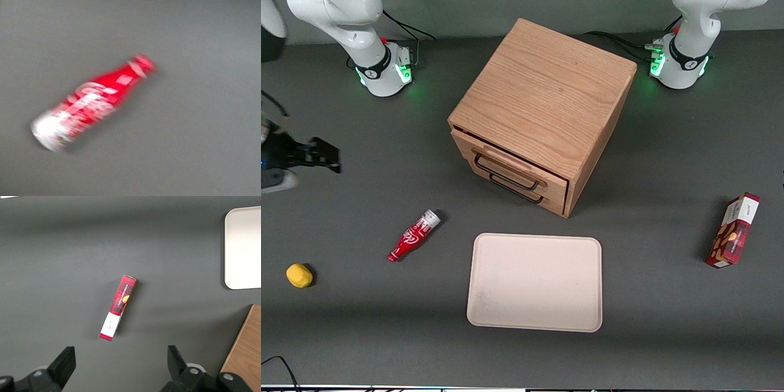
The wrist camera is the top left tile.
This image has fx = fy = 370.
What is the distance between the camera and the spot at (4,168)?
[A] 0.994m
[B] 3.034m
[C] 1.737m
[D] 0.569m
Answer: D
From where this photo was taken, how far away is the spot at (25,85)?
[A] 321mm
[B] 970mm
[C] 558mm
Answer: C
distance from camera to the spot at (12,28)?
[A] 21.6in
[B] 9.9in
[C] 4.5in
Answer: A
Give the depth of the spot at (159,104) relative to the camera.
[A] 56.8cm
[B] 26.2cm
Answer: A
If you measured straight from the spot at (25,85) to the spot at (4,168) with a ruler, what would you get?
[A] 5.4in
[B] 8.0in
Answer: A
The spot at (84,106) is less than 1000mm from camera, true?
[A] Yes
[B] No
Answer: A
